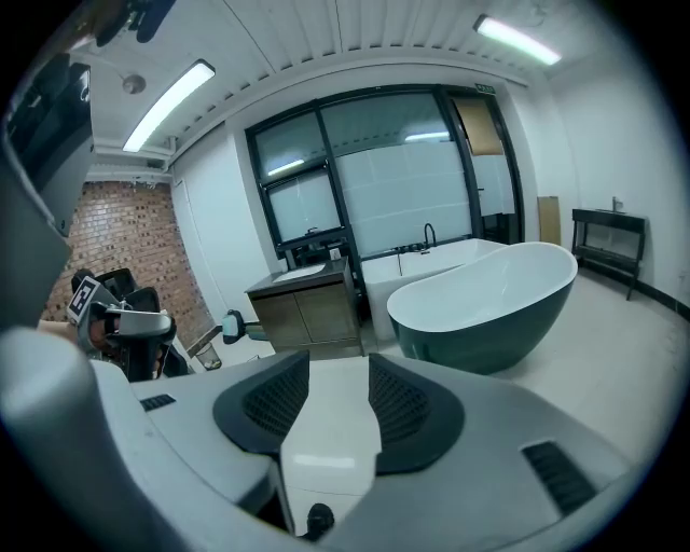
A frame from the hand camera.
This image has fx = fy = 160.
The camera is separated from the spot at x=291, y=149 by 5.3 ft.
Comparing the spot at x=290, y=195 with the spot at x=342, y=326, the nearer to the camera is the spot at x=342, y=326.
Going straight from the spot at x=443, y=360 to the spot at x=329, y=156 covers 6.6 ft.
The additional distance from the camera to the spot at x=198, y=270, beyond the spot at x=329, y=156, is 1.0 ft.
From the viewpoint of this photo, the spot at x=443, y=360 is 2.2 ft away.
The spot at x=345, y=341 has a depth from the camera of 3.8 ft.
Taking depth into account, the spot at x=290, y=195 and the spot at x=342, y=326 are 5.1 ft apart.
